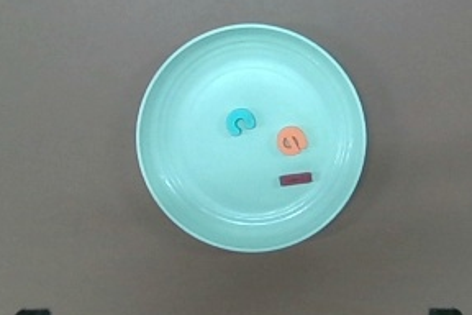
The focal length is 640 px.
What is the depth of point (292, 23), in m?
0.561
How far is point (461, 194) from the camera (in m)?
0.571
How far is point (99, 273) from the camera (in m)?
0.578
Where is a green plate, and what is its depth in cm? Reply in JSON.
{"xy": [249, 112], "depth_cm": 56.0}
